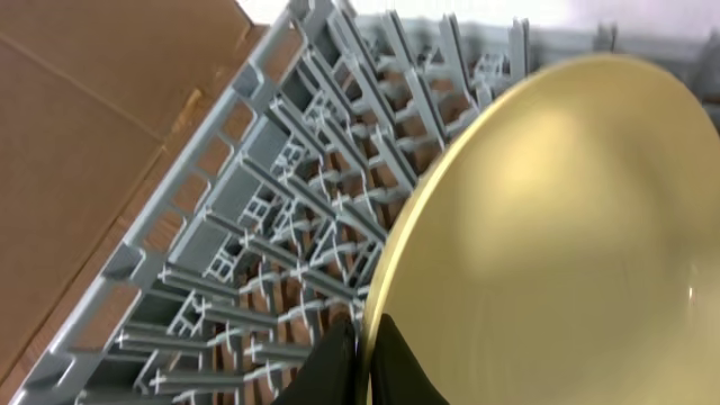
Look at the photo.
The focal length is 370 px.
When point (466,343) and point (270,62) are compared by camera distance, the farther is point (270,62).
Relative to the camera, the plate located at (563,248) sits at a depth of 0.141 m.
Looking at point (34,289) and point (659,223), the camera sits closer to point (659,223).
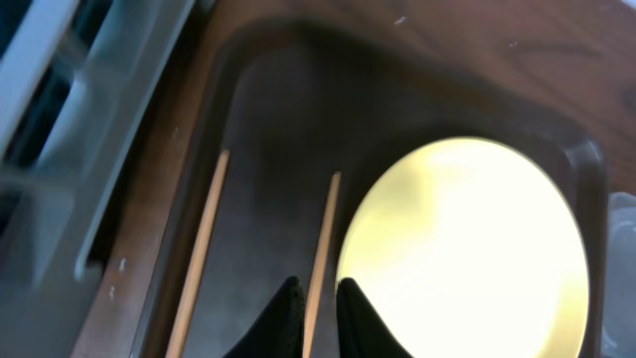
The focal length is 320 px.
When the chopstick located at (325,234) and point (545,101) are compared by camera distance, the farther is point (545,101).
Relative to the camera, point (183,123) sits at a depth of 0.180 m.
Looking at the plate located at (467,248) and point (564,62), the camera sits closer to the plate located at (467,248).
